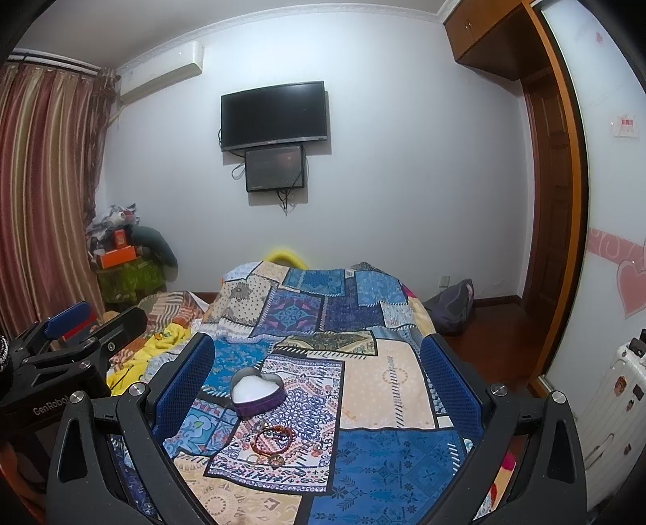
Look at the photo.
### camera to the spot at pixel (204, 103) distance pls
That's 1.47 m.

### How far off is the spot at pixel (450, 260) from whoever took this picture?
Estimated at 1.71 m.

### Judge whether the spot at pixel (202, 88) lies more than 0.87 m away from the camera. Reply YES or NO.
YES

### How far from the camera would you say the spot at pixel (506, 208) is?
Its depth is about 1.54 m.

